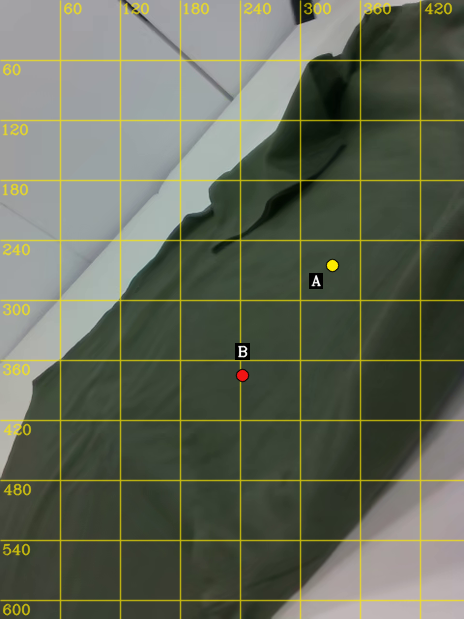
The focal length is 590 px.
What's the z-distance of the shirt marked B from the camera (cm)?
about 38.7 cm

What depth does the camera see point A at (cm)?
about 37.4 cm

